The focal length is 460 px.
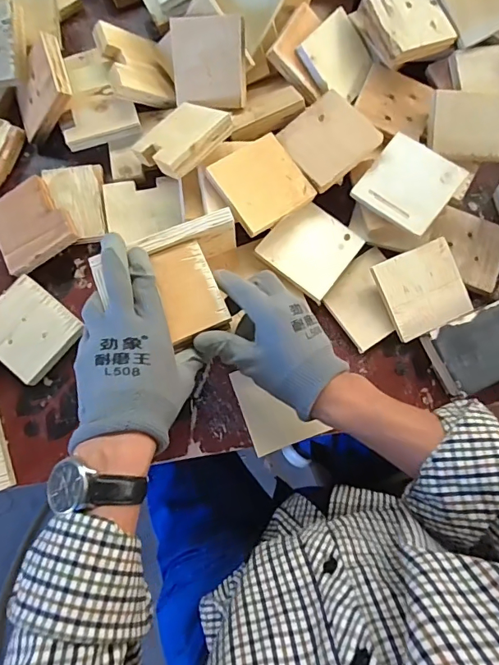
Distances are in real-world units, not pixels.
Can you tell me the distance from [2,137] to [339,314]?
440 mm

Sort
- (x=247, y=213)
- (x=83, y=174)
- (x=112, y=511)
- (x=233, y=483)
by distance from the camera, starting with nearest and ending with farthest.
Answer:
(x=112, y=511) < (x=247, y=213) < (x=83, y=174) < (x=233, y=483)

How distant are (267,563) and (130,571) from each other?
113mm

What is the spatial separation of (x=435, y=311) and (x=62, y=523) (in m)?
0.405

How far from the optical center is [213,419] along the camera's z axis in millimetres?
496

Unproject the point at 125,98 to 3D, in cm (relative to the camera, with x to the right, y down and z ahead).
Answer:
(-14.1, -26.8, 50.8)

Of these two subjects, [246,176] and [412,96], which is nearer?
[246,176]

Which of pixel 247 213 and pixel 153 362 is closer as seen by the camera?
pixel 153 362

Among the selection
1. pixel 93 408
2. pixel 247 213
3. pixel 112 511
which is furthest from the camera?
pixel 247 213

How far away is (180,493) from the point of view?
586 millimetres

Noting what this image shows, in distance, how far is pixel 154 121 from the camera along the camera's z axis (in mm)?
529

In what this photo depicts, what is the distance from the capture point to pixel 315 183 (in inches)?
19.23

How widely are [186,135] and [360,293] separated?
0.832 ft

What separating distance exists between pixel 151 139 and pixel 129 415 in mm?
308

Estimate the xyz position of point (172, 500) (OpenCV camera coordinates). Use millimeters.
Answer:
(-94, 204, 582)

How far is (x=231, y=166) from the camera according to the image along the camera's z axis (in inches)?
18.83

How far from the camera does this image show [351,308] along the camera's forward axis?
50.8 centimetres

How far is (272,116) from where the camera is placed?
1.639ft

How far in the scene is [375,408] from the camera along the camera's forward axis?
15.45 inches

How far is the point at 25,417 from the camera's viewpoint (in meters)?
0.493

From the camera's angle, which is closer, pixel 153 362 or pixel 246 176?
pixel 153 362

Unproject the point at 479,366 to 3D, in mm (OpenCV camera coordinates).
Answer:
(239, 34, 478)

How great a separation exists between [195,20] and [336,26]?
168 millimetres
